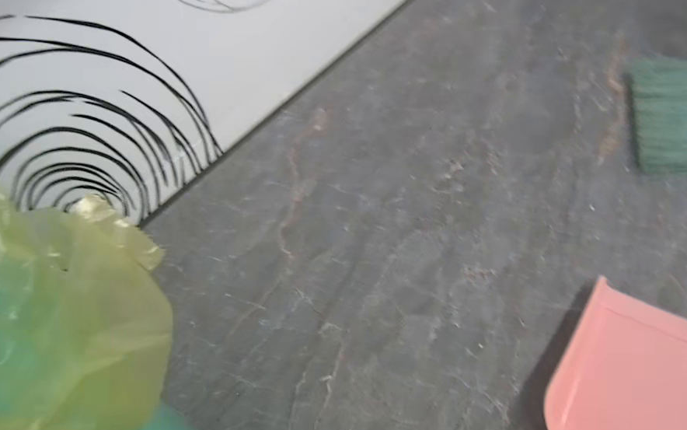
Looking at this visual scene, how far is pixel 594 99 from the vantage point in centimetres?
45.5

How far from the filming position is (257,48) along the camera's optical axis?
0.606 m

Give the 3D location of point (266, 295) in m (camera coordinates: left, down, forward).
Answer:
(0.059, 0.062, 0.424)

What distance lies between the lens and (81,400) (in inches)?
6.82

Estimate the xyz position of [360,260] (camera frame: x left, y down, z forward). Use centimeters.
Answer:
(-1.5, 3.6, 41.6)

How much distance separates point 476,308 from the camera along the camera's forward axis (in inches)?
13.93

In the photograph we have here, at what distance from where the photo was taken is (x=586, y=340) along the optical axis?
0.306 m

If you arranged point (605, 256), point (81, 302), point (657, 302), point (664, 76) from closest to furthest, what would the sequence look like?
point (81, 302) → point (657, 302) → point (605, 256) → point (664, 76)

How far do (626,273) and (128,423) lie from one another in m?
0.307

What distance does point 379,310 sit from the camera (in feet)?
1.242

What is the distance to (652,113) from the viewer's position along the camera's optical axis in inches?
16.48

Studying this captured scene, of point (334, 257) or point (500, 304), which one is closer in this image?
point (500, 304)

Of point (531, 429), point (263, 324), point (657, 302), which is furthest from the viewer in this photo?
point (263, 324)

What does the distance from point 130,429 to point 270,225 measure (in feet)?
0.949

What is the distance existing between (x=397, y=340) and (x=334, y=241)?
4.36 inches

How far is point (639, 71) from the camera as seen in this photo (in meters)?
0.459

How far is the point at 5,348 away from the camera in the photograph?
157mm

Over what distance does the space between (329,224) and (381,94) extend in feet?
0.560

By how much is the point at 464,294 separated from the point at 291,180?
0.701 feet

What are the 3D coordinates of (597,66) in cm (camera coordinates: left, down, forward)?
(-24.3, -13.1, 48.3)

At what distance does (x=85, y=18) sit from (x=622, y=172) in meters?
0.470

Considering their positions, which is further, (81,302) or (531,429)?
(531,429)

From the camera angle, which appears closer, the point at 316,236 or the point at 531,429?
the point at 531,429
